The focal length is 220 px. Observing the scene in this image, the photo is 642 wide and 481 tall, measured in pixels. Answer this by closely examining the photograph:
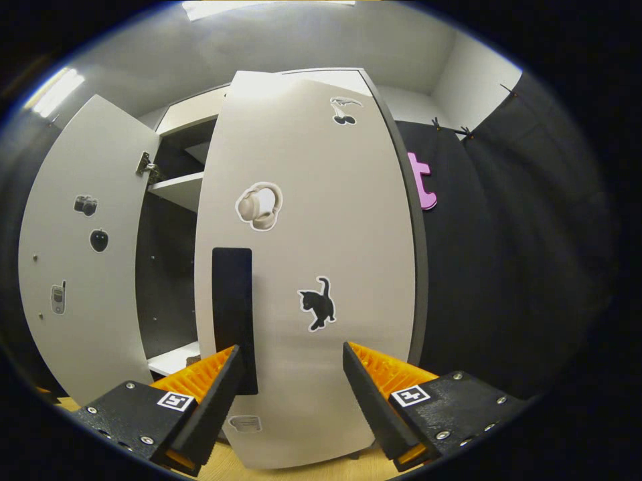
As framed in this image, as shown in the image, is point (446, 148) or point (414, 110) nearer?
point (446, 148)

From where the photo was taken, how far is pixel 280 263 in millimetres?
220

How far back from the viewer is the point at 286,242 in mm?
224

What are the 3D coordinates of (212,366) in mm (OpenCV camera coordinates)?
(-67, 95, 104)

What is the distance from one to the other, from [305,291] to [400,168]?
0.667ft

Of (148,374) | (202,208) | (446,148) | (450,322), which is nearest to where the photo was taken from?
(202,208)

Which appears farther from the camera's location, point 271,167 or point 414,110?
point 414,110

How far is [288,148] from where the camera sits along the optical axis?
9.88 inches

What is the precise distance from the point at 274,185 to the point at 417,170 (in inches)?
31.28

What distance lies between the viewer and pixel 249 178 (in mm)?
242

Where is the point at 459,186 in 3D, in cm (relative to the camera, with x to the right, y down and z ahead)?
(63.0, -27.1, 78.3)

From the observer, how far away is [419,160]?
0.829 meters

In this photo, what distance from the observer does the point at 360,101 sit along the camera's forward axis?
26.6 centimetres

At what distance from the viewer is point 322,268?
0.717ft

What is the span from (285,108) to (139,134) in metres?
0.373

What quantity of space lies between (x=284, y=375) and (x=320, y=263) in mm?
151

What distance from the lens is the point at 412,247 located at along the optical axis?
22.2 cm

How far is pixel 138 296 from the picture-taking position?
337 millimetres

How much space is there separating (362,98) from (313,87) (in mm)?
88

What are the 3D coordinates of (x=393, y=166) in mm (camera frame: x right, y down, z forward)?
(93, -103, 242)

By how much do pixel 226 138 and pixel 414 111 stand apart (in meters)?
1.323

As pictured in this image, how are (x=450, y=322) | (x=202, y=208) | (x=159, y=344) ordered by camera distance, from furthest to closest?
1. (x=450, y=322)
2. (x=159, y=344)
3. (x=202, y=208)

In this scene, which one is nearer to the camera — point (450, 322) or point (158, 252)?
point (158, 252)
